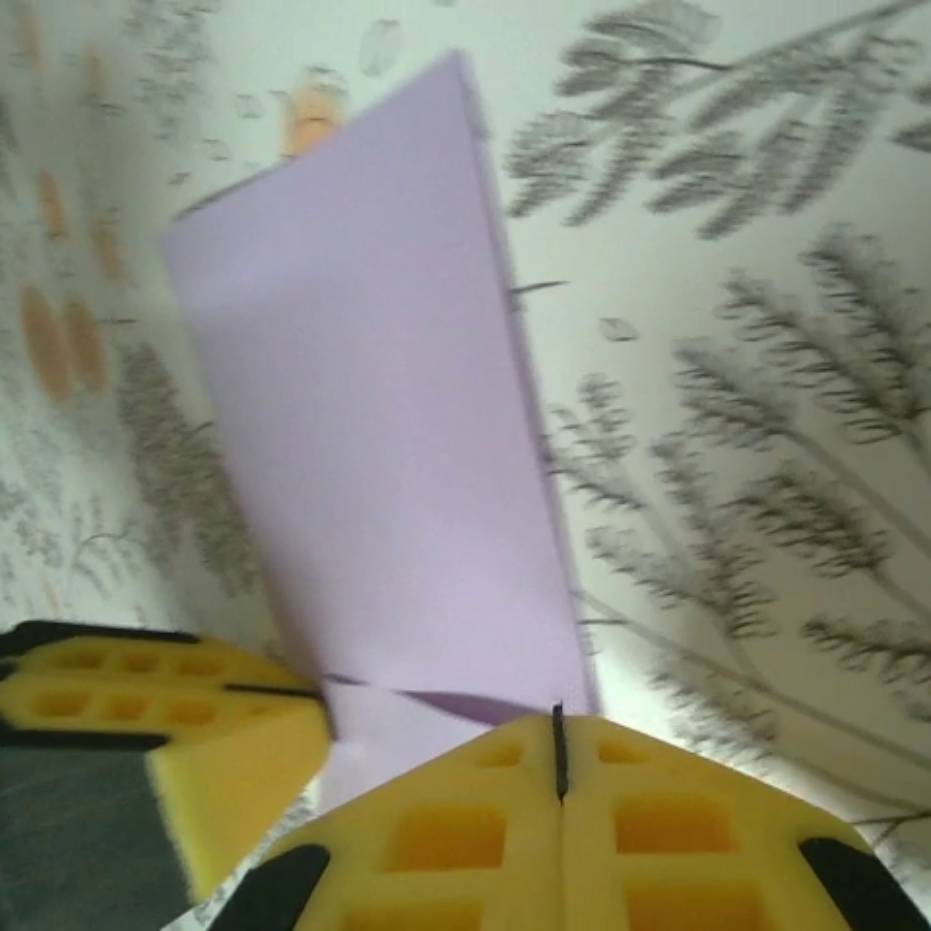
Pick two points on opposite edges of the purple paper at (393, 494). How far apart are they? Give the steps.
Actual size ≈ 10.5 cm
Opposite edges: (312, 149), (449, 726)
Size in pixels = √((449 − 312)² + (726 − 149)²) = 593 px
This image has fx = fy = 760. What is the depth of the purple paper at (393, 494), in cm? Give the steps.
Distance from the camera = focal length × actual size ÷ size in pixels = 760 × 10.5 ÷ 593 = 13.5 cm
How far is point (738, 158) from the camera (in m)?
0.08
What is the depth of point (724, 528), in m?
0.09
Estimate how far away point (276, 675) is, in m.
0.18
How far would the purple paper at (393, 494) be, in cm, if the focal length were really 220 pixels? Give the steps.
Distance from the camera = focal length × actual size ÷ size in pixels = 220 × 10.5 ÷ 593 = 3.9 cm
